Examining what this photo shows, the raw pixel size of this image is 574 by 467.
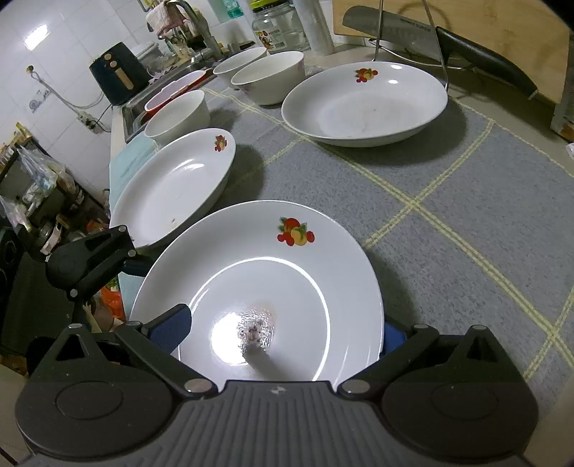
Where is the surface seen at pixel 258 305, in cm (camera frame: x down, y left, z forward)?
(3.7, 1.3, 16.3)

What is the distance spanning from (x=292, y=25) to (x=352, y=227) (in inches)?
19.67

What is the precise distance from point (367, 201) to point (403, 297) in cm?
8.4

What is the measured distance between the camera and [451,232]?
0.157 meters

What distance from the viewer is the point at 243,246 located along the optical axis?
7.12 inches

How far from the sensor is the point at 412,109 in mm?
234

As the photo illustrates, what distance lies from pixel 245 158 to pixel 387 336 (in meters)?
0.249

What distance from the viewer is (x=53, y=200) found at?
141.1 cm

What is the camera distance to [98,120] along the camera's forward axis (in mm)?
1463

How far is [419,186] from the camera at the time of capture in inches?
7.39

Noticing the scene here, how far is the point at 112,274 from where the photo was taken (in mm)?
188

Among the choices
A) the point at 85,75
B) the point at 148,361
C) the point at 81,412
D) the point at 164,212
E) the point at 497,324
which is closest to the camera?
the point at 81,412

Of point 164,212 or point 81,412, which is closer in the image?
point 81,412

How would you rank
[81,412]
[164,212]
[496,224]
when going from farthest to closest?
[164,212]
[496,224]
[81,412]

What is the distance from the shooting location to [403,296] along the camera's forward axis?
15.0 centimetres

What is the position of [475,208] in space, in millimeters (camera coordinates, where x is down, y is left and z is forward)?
(-27, -147, 158)

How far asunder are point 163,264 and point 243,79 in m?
0.314

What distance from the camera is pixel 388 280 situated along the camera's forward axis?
0.525 ft

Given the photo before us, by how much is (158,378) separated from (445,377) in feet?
0.247

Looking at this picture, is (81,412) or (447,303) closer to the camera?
(81,412)

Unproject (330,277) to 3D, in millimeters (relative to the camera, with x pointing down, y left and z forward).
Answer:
(17, -29, 146)

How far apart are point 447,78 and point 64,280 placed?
0.431 metres

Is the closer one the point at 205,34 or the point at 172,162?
the point at 172,162
